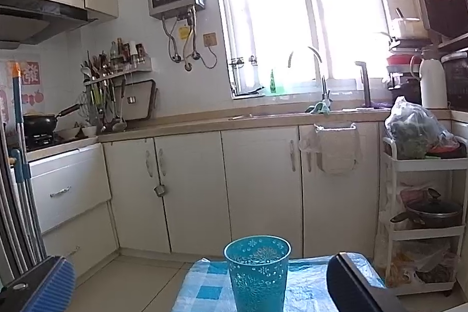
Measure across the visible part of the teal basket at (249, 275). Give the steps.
Physical span ≈ 10.8 cm
Edges: (230, 280), (286, 280)
Span in the image = 286 - 230 = 56 px
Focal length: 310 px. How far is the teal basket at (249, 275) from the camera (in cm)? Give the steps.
Distance = focal length × physical span / span in the image = 310 × 10.8 / 56 = 59.8 cm
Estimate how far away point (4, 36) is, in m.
1.491
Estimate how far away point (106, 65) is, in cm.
209.1
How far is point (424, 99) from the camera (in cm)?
113.9
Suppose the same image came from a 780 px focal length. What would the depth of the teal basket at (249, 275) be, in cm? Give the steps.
Distance = focal length × physical span / span in the image = 780 × 10.8 / 56 = 150.4 cm
